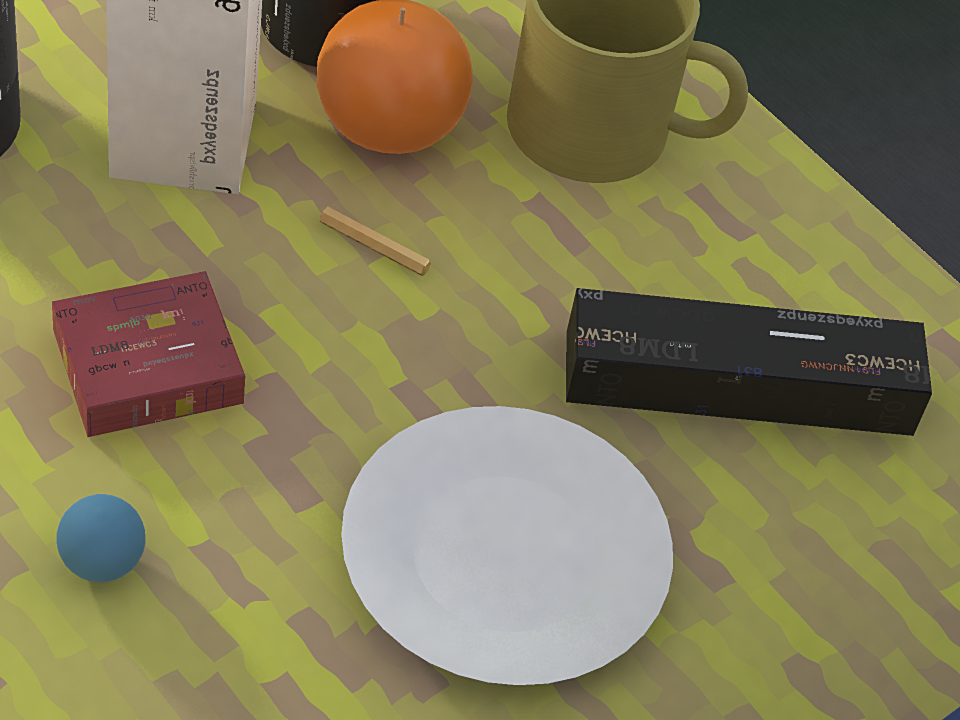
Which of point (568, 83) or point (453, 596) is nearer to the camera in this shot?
point (453, 596)

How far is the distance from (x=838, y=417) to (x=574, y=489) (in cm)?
14.4

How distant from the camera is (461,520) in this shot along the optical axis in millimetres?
1078

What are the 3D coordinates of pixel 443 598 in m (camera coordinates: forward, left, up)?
(1.049, 0.017, -0.110)

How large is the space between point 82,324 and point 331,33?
21.5 centimetres

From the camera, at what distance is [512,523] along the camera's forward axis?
1.080m

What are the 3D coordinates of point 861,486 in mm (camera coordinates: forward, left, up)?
(1123, -188, -62)

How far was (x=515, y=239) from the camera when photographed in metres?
1.198

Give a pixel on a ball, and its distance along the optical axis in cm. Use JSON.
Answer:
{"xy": [100, 538], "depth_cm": 100.9}

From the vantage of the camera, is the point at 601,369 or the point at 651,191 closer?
the point at 601,369

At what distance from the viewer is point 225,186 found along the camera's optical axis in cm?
119.0

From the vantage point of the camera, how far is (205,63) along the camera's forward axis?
112.2 cm

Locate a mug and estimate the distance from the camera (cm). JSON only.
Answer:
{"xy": [606, 93], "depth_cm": 117.7}

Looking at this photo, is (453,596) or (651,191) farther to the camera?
(651,191)

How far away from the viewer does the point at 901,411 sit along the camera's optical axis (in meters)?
1.131

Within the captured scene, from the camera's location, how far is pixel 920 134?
2.540 metres

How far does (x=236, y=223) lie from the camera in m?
1.182

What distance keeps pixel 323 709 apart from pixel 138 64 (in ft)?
1.108

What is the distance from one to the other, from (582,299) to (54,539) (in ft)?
0.929
